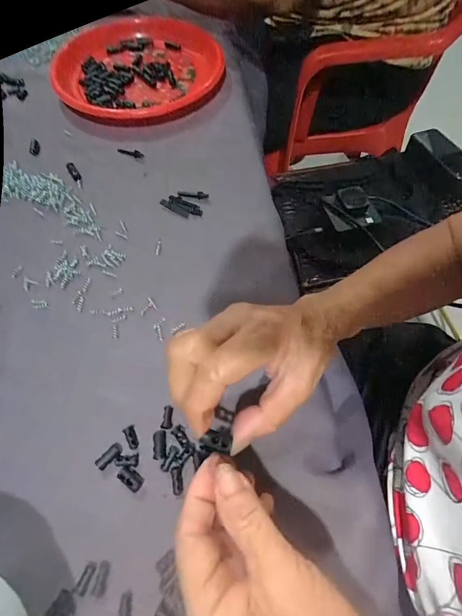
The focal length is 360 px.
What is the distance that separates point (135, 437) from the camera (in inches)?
10.88

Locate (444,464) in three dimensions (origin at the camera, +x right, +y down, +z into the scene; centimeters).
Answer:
(15.2, 11.1, 25.8)

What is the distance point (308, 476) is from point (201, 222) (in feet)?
0.860

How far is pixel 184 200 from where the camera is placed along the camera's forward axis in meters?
0.393

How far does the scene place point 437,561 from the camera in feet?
0.819

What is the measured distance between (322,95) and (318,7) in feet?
0.406

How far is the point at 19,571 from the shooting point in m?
0.238

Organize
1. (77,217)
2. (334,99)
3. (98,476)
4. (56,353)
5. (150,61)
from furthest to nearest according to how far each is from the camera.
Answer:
(334,99) > (150,61) > (77,217) > (56,353) > (98,476)

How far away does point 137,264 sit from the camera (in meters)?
0.355

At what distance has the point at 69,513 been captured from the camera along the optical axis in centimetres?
25.8

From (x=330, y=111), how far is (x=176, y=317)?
586 mm

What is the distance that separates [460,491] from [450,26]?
0.598 meters

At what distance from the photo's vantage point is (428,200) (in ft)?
2.005

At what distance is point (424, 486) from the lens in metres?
0.273

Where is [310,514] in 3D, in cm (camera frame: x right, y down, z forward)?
(5.4, 14.0, 24.7)

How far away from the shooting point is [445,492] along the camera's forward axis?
256 mm

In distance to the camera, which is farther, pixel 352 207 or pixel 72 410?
pixel 352 207

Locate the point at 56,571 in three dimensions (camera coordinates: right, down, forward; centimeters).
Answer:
(-11.5, 17.3, 23.9)

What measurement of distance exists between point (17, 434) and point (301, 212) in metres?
0.470

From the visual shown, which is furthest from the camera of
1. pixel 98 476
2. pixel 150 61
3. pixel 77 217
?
pixel 150 61

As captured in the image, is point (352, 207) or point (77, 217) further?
point (352, 207)

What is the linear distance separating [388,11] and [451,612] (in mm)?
700

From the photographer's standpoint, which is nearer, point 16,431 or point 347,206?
point 16,431
